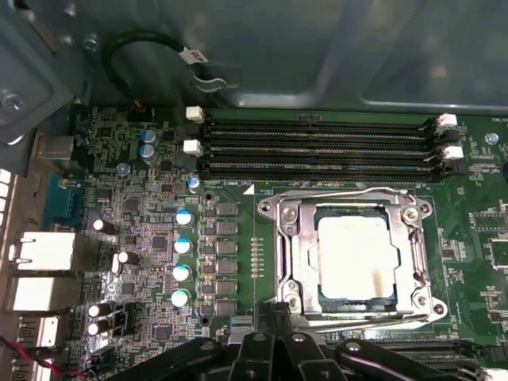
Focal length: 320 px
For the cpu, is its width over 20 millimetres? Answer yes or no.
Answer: Yes.
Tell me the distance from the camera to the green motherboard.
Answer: 173 millimetres.
